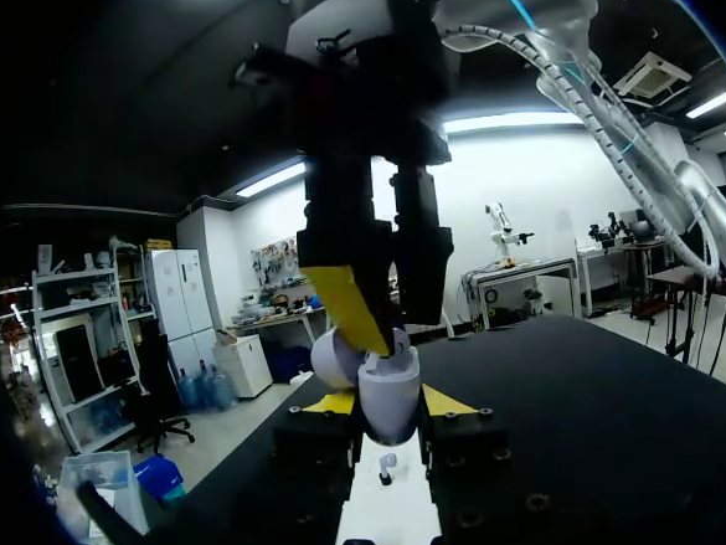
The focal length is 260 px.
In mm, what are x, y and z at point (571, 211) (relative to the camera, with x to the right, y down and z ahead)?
(2557, -822, 2445)

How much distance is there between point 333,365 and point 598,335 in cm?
53.7

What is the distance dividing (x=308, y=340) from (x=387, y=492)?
306.9cm

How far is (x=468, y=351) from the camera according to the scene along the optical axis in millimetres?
517

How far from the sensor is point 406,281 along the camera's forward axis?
0.121 metres

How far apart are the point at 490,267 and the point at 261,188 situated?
301.7cm

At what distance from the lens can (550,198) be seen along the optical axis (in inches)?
100.01

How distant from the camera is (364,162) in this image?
8.1 centimetres

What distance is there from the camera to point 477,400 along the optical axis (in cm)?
32.1

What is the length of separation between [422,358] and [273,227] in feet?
11.319

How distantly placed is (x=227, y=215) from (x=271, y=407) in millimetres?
2988

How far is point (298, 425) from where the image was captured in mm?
77

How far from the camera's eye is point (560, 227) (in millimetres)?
2490

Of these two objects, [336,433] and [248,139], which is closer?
[336,433]

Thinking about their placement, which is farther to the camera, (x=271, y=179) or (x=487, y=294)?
(x=271, y=179)

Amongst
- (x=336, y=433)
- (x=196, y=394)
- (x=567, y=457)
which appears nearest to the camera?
(x=336, y=433)

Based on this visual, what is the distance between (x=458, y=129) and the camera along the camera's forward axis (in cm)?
260.1

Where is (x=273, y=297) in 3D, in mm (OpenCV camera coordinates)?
(-1228, 324, 3436)

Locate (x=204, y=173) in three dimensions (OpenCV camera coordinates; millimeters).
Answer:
(-2503, -1556, 3327)

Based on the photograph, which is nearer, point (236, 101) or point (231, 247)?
point (236, 101)

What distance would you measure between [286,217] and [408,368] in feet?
12.166

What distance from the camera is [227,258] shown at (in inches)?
139.50

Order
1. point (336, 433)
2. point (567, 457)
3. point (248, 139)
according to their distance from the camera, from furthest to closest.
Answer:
point (248, 139)
point (567, 457)
point (336, 433)
